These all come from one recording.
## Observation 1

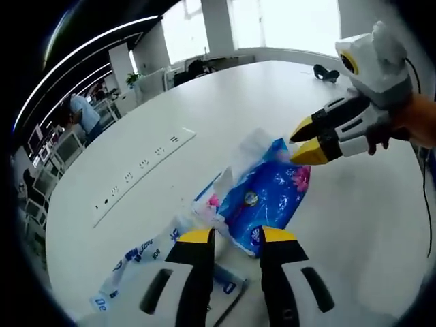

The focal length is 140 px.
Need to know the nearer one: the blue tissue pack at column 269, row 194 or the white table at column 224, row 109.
blue tissue pack

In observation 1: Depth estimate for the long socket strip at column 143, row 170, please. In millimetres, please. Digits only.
238

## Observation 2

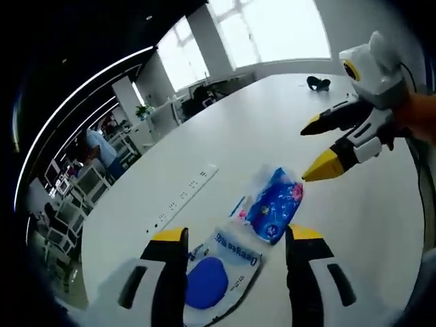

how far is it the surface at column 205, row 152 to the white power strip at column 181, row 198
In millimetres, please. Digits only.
192

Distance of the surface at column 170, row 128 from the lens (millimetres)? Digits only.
1632

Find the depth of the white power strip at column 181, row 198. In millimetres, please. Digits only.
363

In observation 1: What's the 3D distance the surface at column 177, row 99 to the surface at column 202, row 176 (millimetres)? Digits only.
458

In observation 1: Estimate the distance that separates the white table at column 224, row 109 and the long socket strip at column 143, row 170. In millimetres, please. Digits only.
250

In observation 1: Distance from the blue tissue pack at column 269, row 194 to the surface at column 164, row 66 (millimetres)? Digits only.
4702

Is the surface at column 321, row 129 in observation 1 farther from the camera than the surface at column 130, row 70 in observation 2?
no

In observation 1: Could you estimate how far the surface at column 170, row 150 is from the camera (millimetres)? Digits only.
265

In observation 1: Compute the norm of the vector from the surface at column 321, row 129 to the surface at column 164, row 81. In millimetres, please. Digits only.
1731

